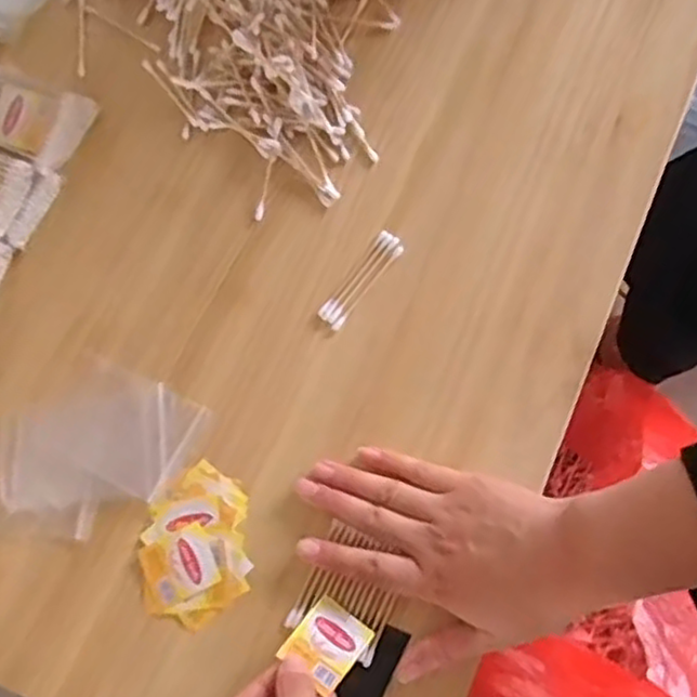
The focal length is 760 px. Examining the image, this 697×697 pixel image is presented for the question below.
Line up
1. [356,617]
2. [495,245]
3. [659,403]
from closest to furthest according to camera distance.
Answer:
[356,617] < [495,245] < [659,403]

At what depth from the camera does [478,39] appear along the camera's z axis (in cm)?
54.6

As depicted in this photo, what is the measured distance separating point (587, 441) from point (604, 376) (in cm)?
11.8

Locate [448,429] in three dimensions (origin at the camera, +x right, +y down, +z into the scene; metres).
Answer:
(0.065, 0.051, 0.476)

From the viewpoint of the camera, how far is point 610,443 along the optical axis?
0.619 m

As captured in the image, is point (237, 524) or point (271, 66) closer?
point (237, 524)

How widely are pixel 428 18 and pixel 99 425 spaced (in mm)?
367

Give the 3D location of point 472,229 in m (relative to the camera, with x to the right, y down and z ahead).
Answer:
(0.086, -0.081, 0.509)

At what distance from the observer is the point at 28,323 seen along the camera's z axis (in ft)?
1.760

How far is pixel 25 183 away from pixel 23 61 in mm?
109

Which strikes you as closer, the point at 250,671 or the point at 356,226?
the point at 250,671

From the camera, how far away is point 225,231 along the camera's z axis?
53.4 centimetres

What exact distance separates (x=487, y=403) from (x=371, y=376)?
7.6 cm

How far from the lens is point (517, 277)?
0.493 m

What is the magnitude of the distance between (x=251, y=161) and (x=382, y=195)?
0.313 feet

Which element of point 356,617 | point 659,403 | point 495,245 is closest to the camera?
point 356,617

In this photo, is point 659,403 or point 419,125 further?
point 659,403

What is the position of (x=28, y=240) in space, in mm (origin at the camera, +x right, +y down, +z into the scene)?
(-214, -74, 554)

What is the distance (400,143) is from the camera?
53.0cm

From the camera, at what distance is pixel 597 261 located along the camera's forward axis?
47.9 centimetres

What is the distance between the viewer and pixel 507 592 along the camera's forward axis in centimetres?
41.1

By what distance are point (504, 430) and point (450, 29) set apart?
0.301 m

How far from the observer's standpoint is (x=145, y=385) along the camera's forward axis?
0.516m
